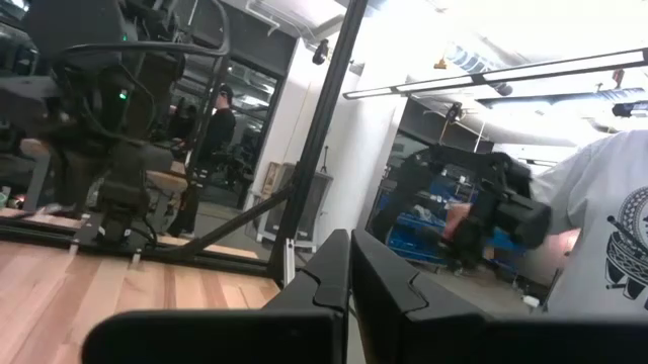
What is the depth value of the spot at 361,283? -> 8.9 cm, roughly.
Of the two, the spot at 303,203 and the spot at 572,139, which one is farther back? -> I'd go with the spot at 572,139.
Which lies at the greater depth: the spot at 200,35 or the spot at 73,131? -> The spot at 200,35 is deeper.
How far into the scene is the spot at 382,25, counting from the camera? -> Approximately 358.2 cm.
